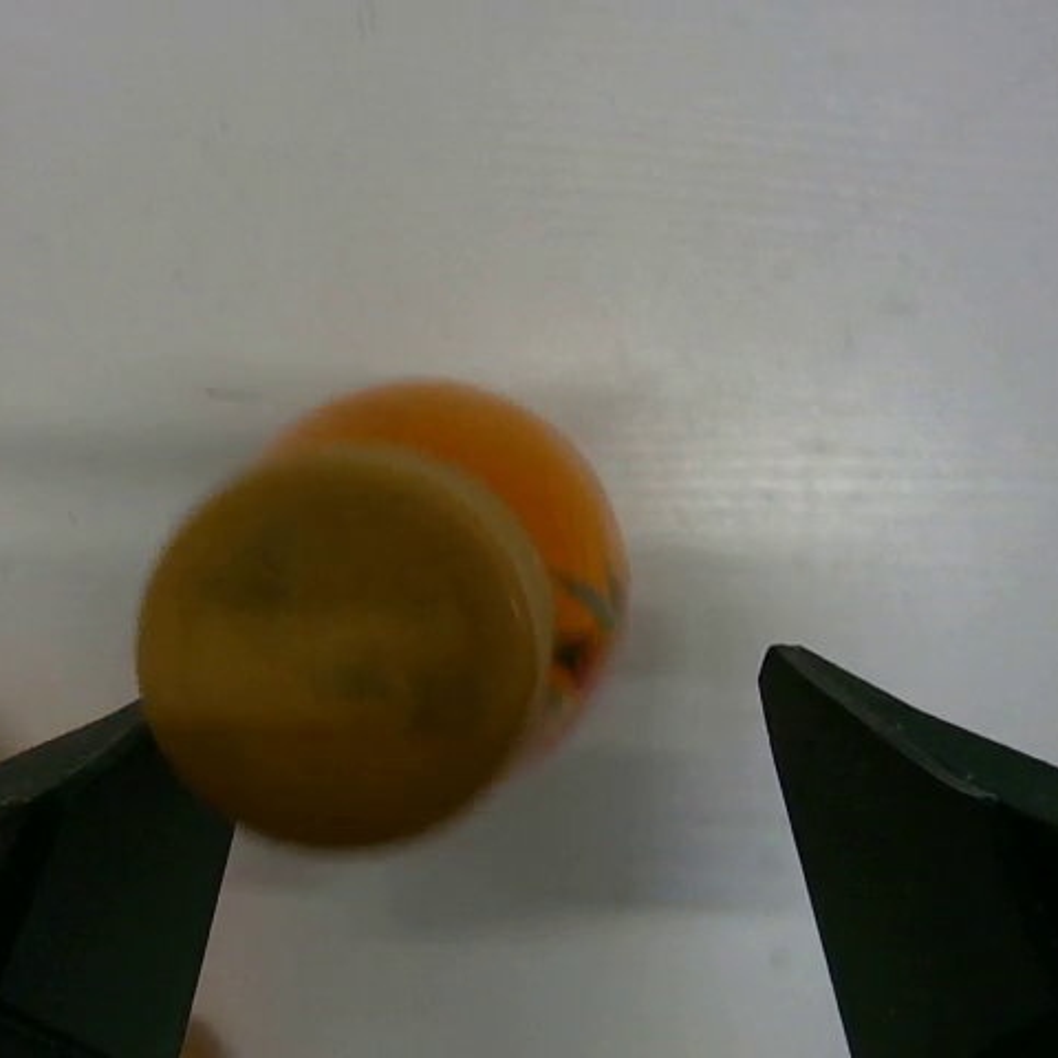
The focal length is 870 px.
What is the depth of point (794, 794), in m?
0.136
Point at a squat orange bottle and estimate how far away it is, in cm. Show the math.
Location: (384, 618)
Opposite edges: (252, 469), (512, 766)
Size in the image = sqrt((512 - 252)**2 + (766 - 469)**2) = 395 px
Physical size ~ 3.6 cm
Depth = focal length * physical size / size in the image = 870 * 3.6 / 395 = 7.9 cm
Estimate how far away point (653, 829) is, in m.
0.196
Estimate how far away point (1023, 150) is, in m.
0.184
